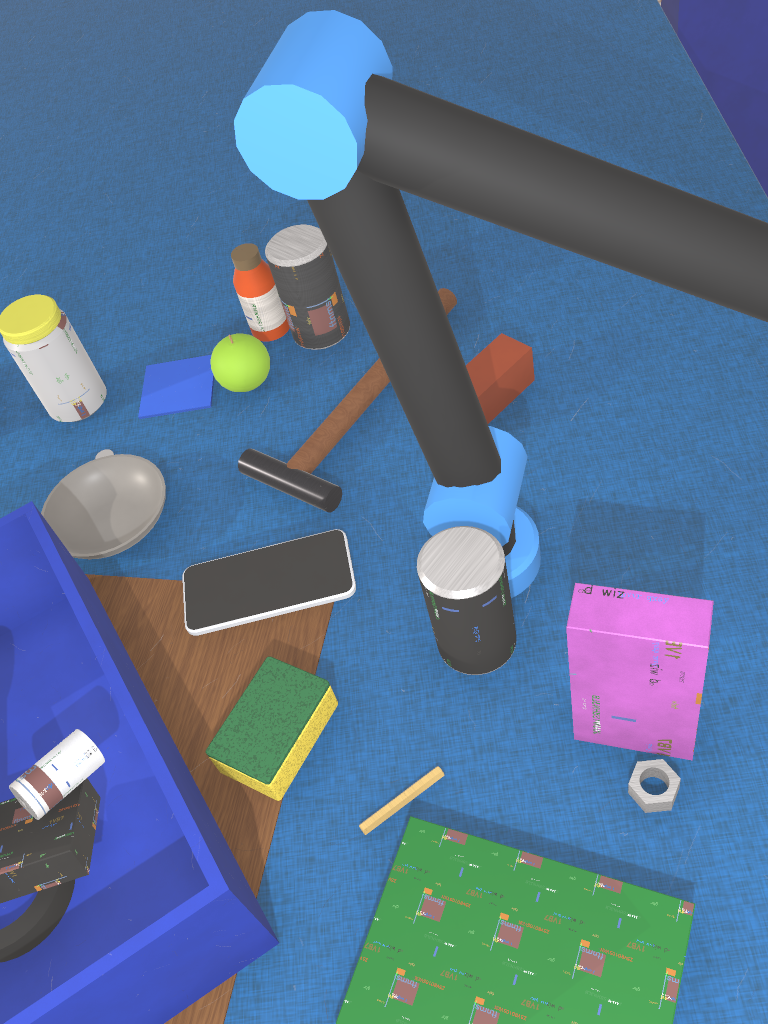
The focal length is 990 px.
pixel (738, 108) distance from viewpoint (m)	1.740
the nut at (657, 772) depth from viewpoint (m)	0.725
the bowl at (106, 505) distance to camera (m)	1.000
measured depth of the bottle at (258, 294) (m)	1.066
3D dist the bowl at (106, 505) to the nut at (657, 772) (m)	0.587
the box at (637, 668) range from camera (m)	0.651
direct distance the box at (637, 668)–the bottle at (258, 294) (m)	0.614
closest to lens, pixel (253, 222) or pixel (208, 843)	pixel (208, 843)
